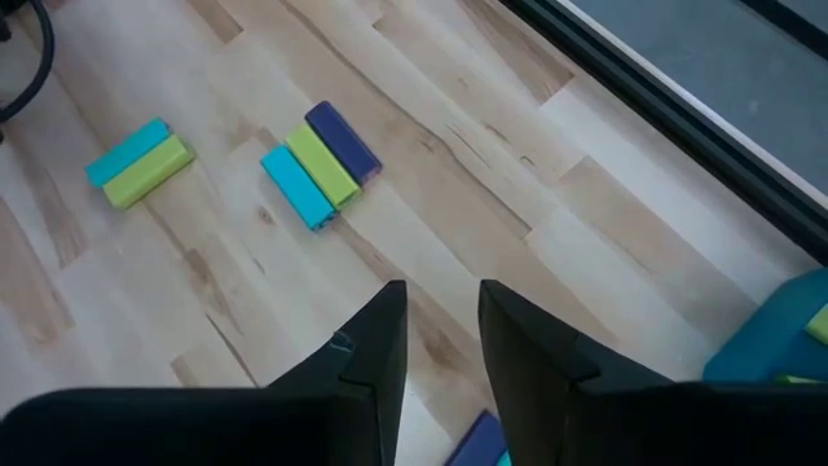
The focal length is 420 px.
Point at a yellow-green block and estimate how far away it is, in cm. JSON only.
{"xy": [168, 157], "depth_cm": 35.2}
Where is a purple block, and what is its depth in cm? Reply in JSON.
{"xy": [349, 149], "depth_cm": 33.5}
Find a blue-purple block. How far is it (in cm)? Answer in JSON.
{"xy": [481, 448], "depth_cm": 27.3}
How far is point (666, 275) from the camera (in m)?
0.30
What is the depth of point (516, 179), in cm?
32.9
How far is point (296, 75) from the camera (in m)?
0.37
